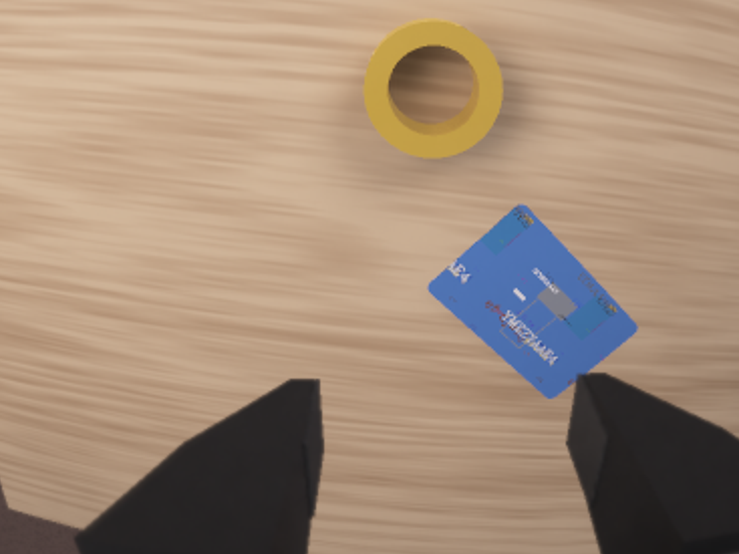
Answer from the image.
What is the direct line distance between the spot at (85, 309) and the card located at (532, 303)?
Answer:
About 8.0 inches
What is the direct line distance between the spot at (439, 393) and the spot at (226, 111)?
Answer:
About 6.1 inches
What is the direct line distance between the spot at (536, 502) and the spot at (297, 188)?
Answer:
About 8.2 inches
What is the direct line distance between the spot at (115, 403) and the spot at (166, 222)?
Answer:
About 4.2 inches
